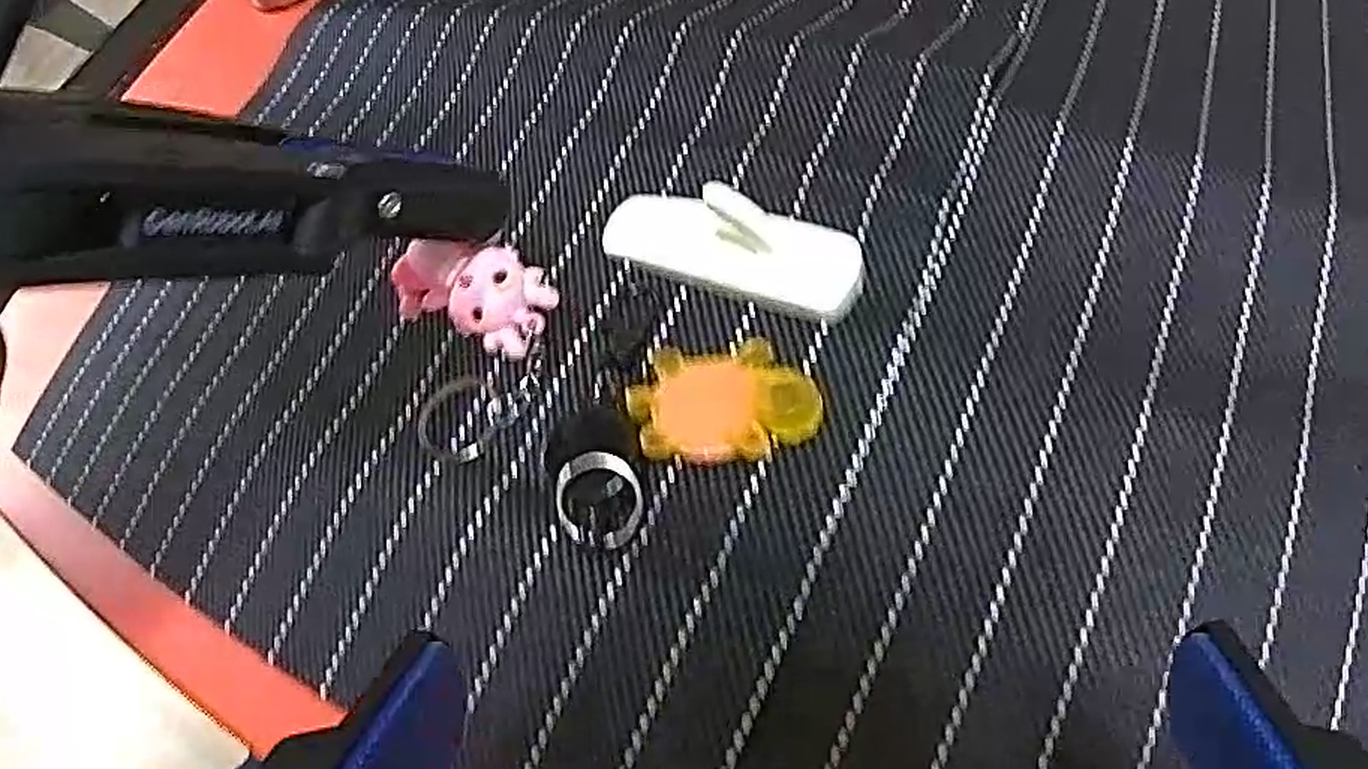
Q1. Is the translucent orange rubbery turtle small enough across to fit a 5 centimeters opening? Answer yes or no.
A1. yes

Q2. Guess the length of the translucent orange rubbery turtle. Roughly is fine.
A2. I'd guess 4 centimeters.

Q3. The translucent orange rubbery turtle — depth? Roughly is fine.
A3. I'd estimate 21 centimeters.

